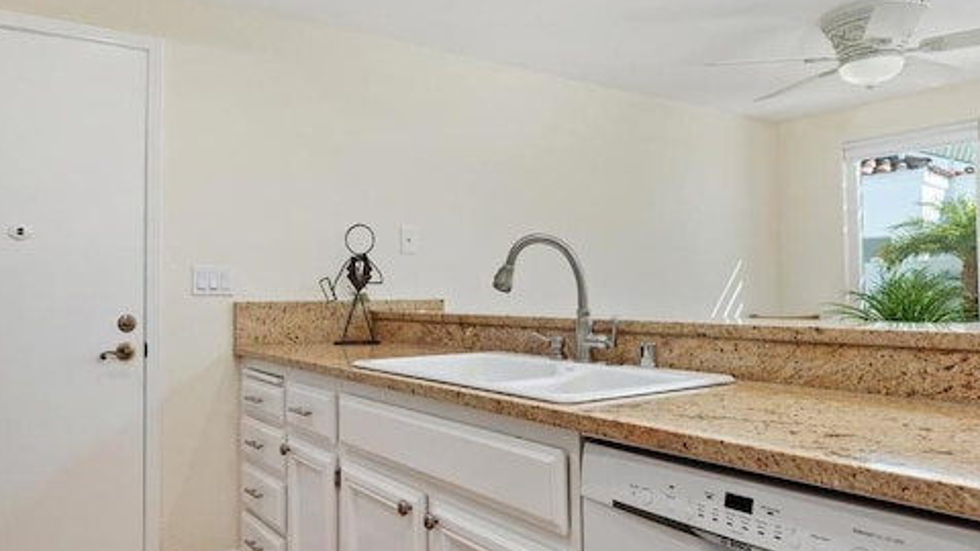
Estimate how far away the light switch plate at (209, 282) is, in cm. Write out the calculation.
Edge pixels: (191, 280), (232, 280)
Actual span ≈ 14.7 cm
Apparent span = 232 - 191 = 41 px
Focal length ≈ 680 px
Depth = focal length * actual span / apparent span = 680 * 14.7 / 41 = 243.8 cm
